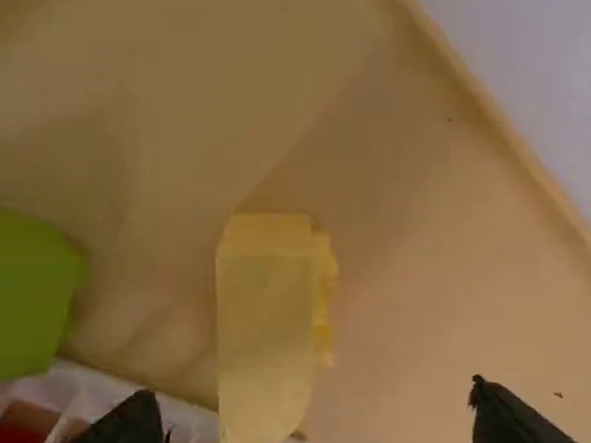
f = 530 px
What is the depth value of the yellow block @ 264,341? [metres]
Somewhere near 0.111 metres.
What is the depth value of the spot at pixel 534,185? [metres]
Somewhere near 0.131 metres.
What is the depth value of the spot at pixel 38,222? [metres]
Somewhere near 0.133 metres.
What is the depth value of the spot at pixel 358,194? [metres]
Somewhere near 0.133 metres.
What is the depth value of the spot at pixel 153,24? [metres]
Somewhere near 0.122 metres.
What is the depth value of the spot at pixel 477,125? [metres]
Somewhere near 0.128 metres.
